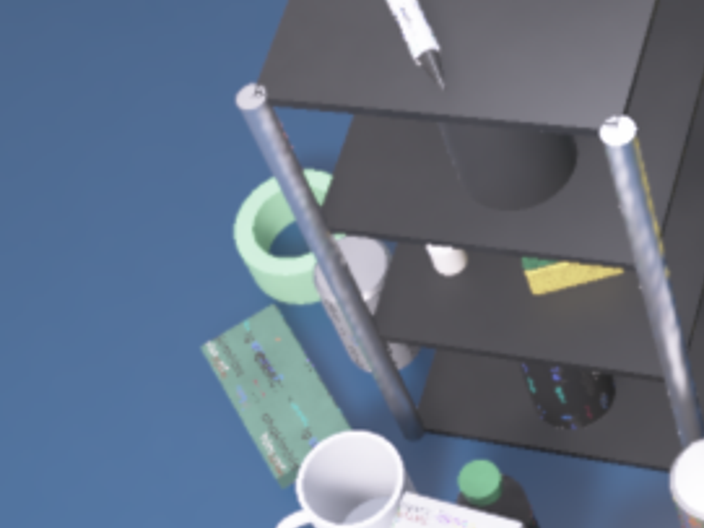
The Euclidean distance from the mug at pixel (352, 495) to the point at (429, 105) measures 0.47 m.
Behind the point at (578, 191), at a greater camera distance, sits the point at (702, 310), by 0.28 m.
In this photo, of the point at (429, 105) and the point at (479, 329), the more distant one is the point at (479, 329).
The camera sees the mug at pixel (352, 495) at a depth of 1.61 m.
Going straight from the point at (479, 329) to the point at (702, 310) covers 0.23 m.
